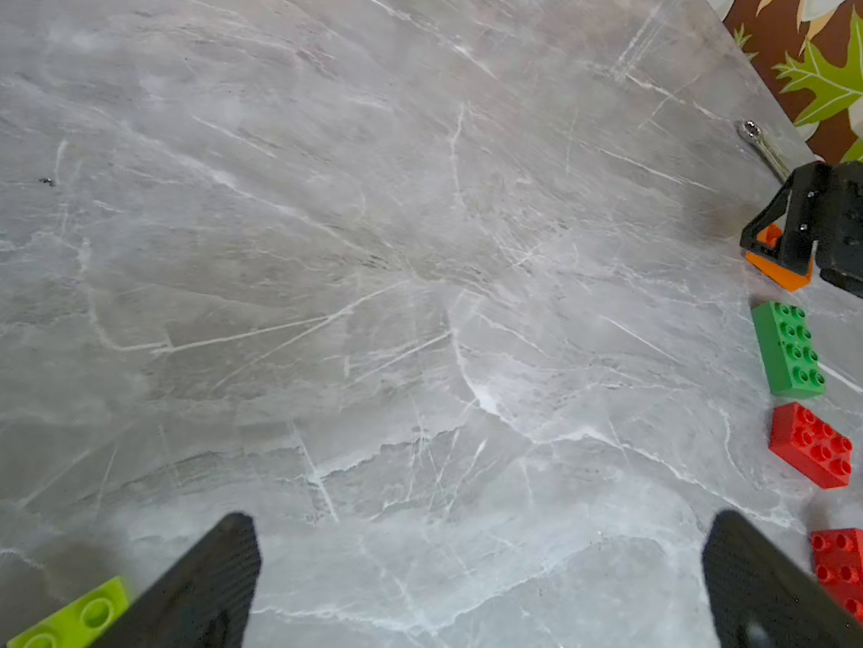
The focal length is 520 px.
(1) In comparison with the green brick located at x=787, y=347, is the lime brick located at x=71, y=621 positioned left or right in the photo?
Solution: left
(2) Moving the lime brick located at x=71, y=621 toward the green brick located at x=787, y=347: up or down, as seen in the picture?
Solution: up
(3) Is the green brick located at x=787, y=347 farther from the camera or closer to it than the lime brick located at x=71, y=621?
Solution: farther
